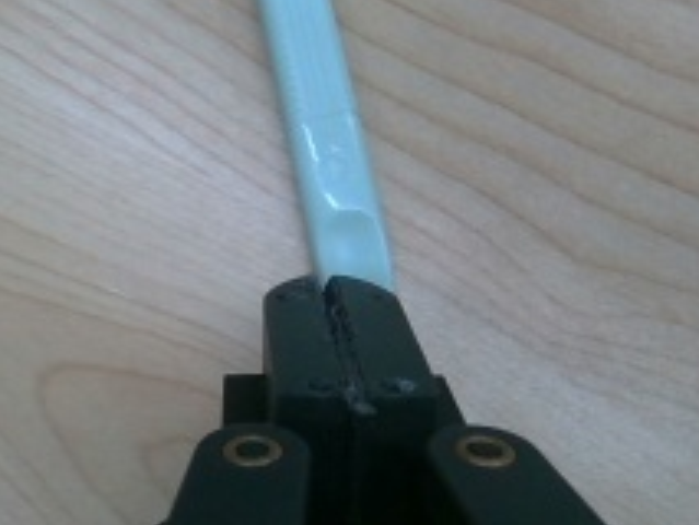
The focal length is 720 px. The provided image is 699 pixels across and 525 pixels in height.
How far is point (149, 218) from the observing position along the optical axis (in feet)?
0.392

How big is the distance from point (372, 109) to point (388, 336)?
0.180ft

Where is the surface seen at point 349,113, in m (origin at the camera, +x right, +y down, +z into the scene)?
(0.000, -0.025, 0.123)

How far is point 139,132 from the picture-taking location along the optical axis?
4.87 inches

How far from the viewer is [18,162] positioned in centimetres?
12.1

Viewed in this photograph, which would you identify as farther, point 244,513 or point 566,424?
point 566,424

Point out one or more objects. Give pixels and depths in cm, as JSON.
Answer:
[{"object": "pale stick", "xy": [313, 86], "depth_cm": 12.4}]

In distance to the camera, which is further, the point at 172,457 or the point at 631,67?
the point at 631,67

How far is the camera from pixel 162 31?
0.426ft

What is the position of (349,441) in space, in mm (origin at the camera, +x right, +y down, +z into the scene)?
(0, 19, 76)

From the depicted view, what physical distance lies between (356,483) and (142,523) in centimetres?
4.7

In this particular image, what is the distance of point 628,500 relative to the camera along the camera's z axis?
111mm

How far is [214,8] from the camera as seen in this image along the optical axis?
132 mm

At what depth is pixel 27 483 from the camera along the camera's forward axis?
0.347 feet

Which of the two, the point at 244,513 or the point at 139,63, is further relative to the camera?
the point at 139,63

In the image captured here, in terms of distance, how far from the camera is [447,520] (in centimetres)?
6.7

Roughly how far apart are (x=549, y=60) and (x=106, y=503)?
106 millimetres
